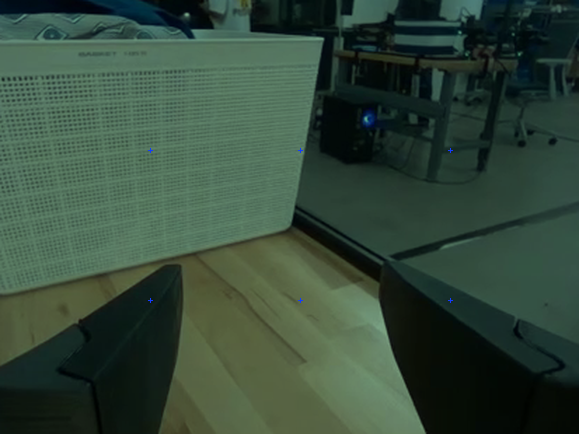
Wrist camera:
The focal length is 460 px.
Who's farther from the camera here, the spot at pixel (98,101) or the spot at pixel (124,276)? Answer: spot at pixel (124,276)
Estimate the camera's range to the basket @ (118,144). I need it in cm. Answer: 38.3
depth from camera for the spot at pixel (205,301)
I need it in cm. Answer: 40.9
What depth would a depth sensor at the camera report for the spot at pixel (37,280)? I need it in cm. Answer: 39.7
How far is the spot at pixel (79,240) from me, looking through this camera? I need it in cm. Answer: 40.2
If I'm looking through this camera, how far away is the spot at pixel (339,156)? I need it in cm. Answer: 372.9
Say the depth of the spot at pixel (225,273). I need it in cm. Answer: 45.7
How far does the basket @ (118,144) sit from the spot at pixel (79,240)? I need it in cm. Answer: 9.7
